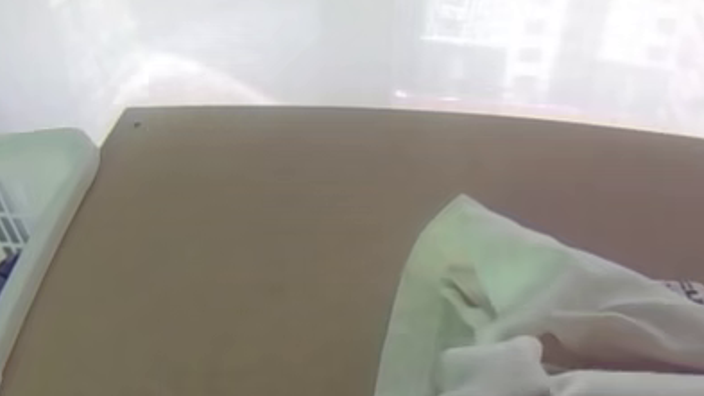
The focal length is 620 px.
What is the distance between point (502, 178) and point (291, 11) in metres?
0.368

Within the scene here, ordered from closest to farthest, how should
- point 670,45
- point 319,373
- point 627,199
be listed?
point 319,373, point 627,199, point 670,45

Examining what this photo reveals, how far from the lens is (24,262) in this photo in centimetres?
38.6

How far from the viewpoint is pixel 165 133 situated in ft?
1.641

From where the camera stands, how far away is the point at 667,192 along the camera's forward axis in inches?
16.45

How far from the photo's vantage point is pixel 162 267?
1.276 feet

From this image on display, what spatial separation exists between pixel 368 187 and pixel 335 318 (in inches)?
4.48

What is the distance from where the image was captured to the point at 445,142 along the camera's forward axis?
0.468 metres

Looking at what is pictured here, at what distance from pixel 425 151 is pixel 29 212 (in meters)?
0.375

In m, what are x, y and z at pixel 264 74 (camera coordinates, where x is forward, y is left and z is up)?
(0.746, 0.111, 0.151)

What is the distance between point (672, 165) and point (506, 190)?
0.146 metres

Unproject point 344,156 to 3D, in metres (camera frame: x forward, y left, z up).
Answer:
(0.461, 0.006, 0.031)

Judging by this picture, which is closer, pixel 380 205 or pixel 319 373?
pixel 319 373

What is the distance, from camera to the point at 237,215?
420 millimetres

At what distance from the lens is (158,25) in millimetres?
715

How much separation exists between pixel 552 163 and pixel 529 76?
0.280m

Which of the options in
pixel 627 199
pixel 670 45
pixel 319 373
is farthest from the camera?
pixel 670 45

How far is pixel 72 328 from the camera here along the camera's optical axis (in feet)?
1.173

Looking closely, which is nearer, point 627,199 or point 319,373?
point 319,373

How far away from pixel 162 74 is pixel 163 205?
15.11 inches

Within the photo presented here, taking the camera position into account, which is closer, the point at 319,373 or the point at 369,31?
the point at 319,373

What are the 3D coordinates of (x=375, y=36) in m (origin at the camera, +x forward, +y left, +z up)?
(0.694, -0.021, 0.184)

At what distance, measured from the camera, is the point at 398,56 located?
708 mm
